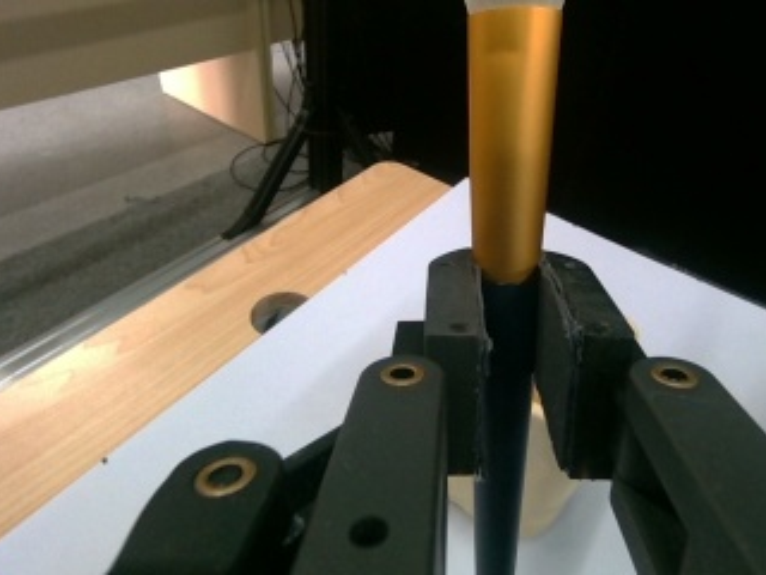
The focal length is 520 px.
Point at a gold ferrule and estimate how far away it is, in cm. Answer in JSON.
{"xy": [513, 32], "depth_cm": 7.7}
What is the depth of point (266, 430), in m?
0.304
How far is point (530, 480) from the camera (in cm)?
23.4
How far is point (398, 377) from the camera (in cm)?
7.3
